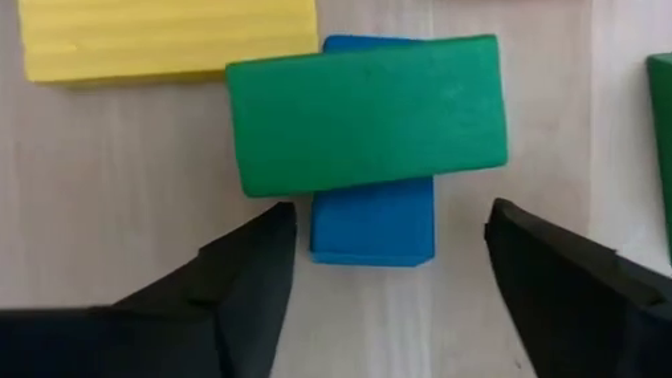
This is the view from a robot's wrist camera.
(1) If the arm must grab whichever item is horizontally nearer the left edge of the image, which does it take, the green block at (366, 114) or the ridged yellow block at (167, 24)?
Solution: the ridged yellow block
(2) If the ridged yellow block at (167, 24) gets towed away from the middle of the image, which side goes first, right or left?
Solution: left
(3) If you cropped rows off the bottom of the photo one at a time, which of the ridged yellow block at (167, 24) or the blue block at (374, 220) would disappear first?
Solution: the blue block
